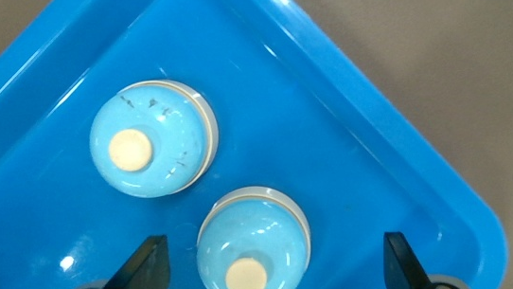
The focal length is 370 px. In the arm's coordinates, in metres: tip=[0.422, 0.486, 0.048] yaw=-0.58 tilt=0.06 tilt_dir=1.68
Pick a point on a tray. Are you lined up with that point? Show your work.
Tray: pixel (172, 3)
Spot straight below the gripper: (280, 219)
Gap right in the image ~ -0.062 m
Gap up in the image ~ 0.116 m
Image right, in the arm's axes = (cos(yaw), sin(yaw)) = (cos(-0.58), sin(-0.58)) = (0.836, -0.548)
Image up, in the arm's axes = (-sin(yaw), cos(yaw)) = (0.548, 0.836)
Move = gap right * image right + gap up * image up = -0.062 * (0.836, -0.548) + 0.116 * (0.548, 0.836) = (0.012, 0.131) m
New position = tip + move = (0.422, 0.486) + (0.012, 0.131) = (0.434, 0.617) m
Distance to move = sqrt(0.012**2 + 0.131**2) = 0.132 m
Lined up (within 0.02 m)? 0.132 >= 0.02, so no
